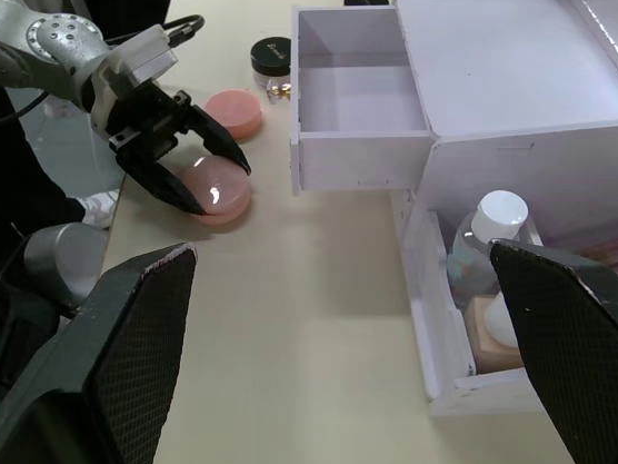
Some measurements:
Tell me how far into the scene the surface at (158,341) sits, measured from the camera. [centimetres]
7.7 centimetres
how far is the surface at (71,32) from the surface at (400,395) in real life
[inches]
14.5 inches
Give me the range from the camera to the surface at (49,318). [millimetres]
420 millimetres
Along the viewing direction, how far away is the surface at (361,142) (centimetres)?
24.8 centimetres
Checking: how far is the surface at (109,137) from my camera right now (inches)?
13.3 inches
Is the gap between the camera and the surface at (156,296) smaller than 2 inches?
no
